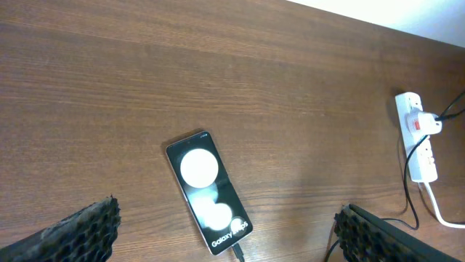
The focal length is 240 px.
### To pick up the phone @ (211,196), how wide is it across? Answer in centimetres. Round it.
Approximately 7 cm

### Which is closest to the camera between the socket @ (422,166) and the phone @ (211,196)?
The phone

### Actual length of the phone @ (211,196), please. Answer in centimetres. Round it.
Approximately 17 cm

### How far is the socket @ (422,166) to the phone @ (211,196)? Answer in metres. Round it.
Approximately 0.48 m

